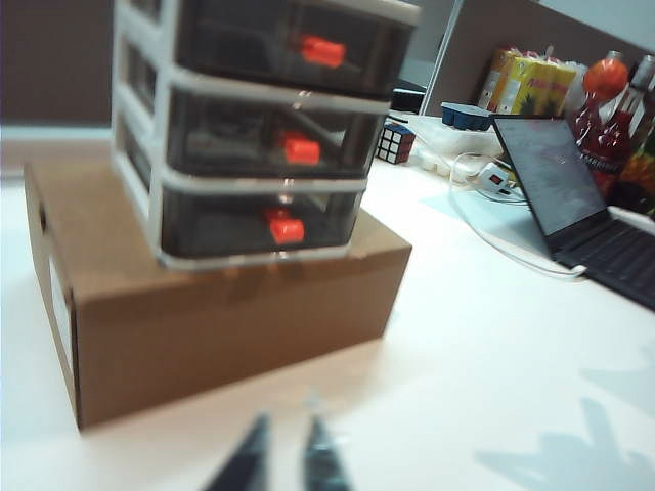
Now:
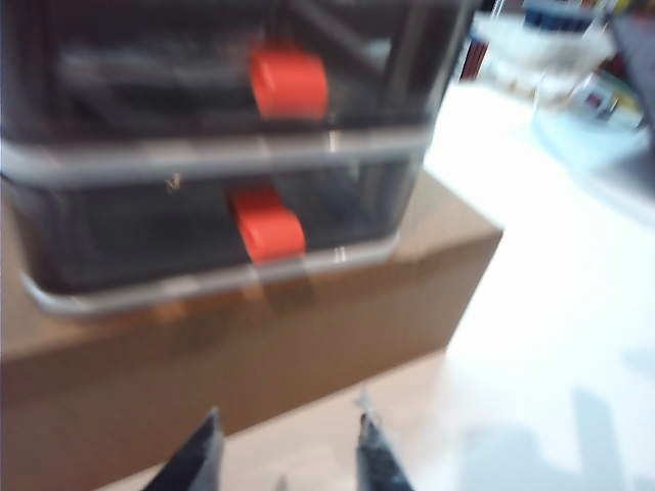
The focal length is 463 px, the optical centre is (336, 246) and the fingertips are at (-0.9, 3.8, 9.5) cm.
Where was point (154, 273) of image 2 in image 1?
[225, 251]
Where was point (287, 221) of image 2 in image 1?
[295, 223]
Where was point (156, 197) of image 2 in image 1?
[227, 210]
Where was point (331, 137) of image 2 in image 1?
[316, 180]
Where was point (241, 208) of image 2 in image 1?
[271, 216]
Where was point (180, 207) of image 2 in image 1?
[241, 214]
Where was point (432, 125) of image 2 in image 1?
[365, 179]
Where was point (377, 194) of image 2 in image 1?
[338, 216]
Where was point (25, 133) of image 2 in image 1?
[179, 164]
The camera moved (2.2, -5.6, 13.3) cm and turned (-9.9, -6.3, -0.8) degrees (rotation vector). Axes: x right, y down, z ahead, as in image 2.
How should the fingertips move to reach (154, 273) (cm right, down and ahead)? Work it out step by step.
Match in image 1: (225, 251)
Lens distortion: small
Without the rotation = (225, 251) rotated by (9.9, 6.3, 0.8) degrees = (277, 170)
Parallax in x = 277 − 154 = 123 px
Pixels from centre = 277 − 336 = -59 px
Depth = (focal length × move right − pixels from centre × move ahead) / parallax = (463 × 2.2 − (-59) × 13.3) / 123 = (1018.6 − (-784.7)) / 123 = 1803.3 / 123 = 14.7 cm
Right of the camera = (x − centre x) × depth / focal length = (154 − 336) × 14.7 / 463 = -5.8 cm
Down from the camera = (y − centre y) × depth / focal length = (273 − 246) × 14.7 / 463 = 0.9 cm
From the fingertips = (right, down, depth) − fingertips = (-5.8, 0.9, 14.7) − (-0.9, 3.8, 9.5) = (-4.9, -2.9, 5.2) cm
Is that point where the fingertips would close? no
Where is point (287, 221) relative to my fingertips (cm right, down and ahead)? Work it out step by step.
Match in image 1: (295, 223)
Lens distortion: small
Without the rotation = (295, 223) rotated by (9.9, 6.3, 0.8) degrees = (347, 141)
Parallax in y = 141 − 221 = -80 px
Pixels from centre = 141 − 246 = -105 px
Depth = (focal length × move down − pixels from centre × move ahead) / parallax = (463 × (-5.6) − (-105) × 13.3) / (-80) = (-2592.8 − (-1396.5)) / (-80) = -1196.3 / (-80) = 15.0 cm
Right of the camera = (x − centre x) × depth / focal length = (287 − 336) × 15.0 / 463 = -1.6 cm
Down from the camera = (y − centre y) × depth / focal length = (221 − 246) × 15.0 / 463 = -0.8 cm
From the fingertips = (right, down, depth) − fingertips = (-1.6, -0.8, 15.0) − (-0.9, 3.8, 9.5) = (-0.7, -4.6, 5.5) cm
Is that point where the fingertips would close? no
